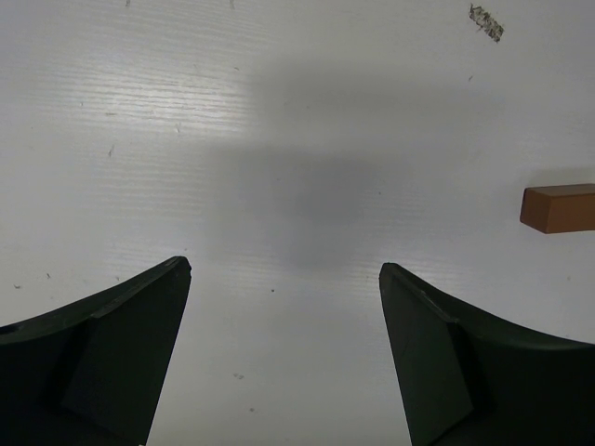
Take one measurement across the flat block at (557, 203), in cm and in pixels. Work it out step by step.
Actual span ≈ 3.7 cm
Opposite edges: (556, 186), (559, 233)
Span in pixels = √((559 − 556)² + (233 − 186)²) = 47 px
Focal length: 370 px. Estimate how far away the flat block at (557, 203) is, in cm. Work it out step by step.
Depth = focal length × actual span / span in pixels = 370 × 3.7 / 47 = 29.1 cm
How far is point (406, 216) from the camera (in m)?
0.290
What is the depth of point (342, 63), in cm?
25.1
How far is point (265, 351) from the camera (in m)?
0.316
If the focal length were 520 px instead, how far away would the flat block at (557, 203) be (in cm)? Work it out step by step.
Depth = focal length × actual span / span in pixels = 520 × 3.7 / 47 = 40.9 cm
